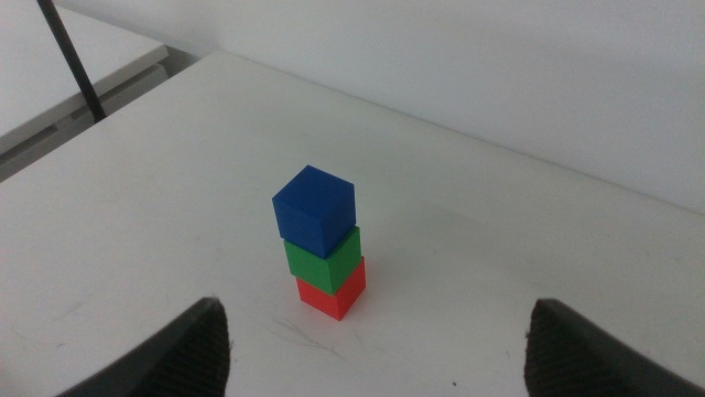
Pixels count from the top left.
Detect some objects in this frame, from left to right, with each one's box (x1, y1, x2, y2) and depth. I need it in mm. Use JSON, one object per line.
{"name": "blue cube", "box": [272, 165, 356, 258], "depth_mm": 403}
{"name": "green cube", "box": [284, 226, 361, 296], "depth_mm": 443}
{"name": "red cube", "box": [296, 257, 366, 321], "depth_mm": 481}

